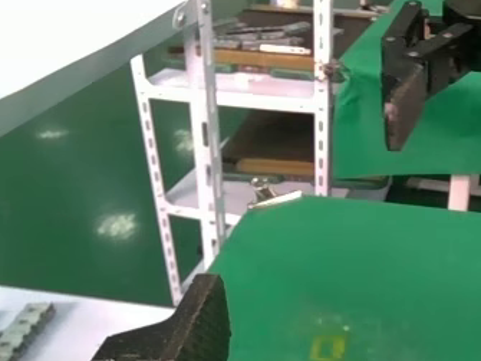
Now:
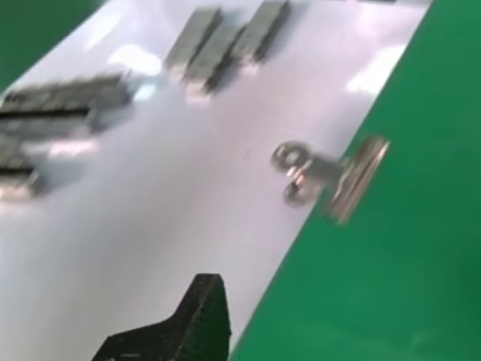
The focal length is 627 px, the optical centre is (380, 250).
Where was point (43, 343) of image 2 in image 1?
out of view
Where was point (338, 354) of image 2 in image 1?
out of view
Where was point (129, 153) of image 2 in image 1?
out of view
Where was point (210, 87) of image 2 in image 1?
out of view
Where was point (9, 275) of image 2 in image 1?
out of view
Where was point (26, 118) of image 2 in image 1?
out of view
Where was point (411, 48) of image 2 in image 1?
out of view
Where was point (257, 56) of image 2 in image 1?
out of view
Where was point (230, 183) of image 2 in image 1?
out of view
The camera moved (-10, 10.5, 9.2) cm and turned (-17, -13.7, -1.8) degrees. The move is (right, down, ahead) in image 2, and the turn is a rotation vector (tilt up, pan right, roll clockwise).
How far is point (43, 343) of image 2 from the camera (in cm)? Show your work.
Match in image 1: out of view, so can't triangulate
Depth by eye ≈ 45.7 cm
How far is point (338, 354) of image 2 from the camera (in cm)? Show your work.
Match in image 1: out of view, so can't triangulate
Depth by eye ≈ 33.4 cm
